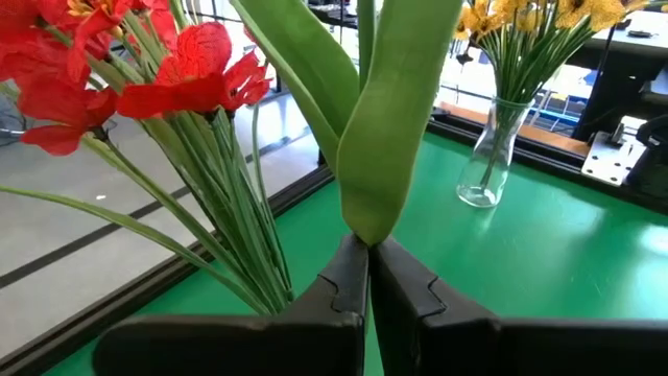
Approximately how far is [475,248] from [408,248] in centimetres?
7.9

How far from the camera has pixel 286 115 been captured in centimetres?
289.3

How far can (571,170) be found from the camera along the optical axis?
0.51 metres

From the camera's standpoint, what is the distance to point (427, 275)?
2.96 inches

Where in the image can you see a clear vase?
[491,158]

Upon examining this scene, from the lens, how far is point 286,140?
8.344 feet

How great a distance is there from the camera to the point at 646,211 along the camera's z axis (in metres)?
0.46

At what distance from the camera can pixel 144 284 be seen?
323mm

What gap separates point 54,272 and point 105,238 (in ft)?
0.77

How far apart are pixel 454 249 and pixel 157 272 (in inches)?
12.59

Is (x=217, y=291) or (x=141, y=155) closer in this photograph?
(x=217, y=291)

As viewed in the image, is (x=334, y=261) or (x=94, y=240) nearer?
(x=334, y=261)

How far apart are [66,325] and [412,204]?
384mm

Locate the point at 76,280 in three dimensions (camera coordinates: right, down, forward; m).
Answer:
(-1.094, 0.372, 1.407)

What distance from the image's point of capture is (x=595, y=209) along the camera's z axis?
1.513 feet

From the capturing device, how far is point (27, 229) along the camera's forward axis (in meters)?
1.63

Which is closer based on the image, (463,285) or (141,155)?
(463,285)

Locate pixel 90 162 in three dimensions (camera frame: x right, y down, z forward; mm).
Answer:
(-1587, -189, 2154)
